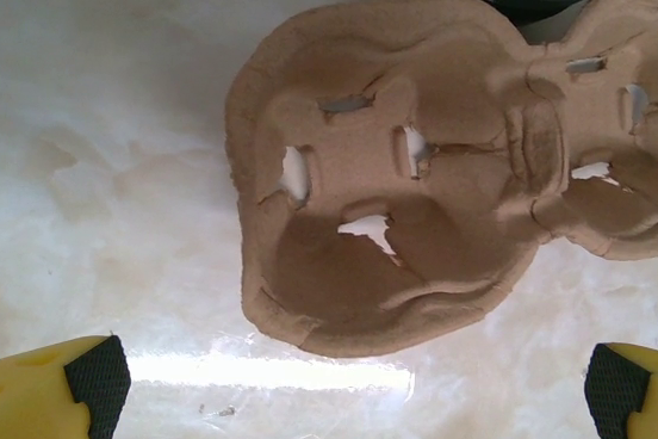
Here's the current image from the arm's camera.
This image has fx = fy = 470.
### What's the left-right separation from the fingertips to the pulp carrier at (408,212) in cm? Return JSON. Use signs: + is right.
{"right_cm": 2}

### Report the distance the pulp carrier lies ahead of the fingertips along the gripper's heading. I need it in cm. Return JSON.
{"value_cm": 9}

